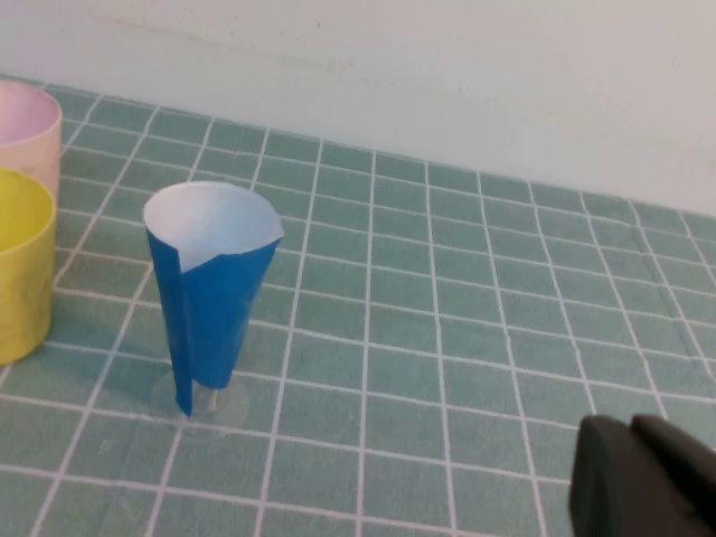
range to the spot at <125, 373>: 343 mm.
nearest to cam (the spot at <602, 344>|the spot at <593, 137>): The spot at <602, 344>.
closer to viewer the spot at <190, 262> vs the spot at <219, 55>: The spot at <190, 262>.
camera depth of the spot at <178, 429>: 326 mm.
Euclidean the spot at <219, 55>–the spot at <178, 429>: 305 mm.
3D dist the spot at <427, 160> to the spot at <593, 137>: 132 mm.
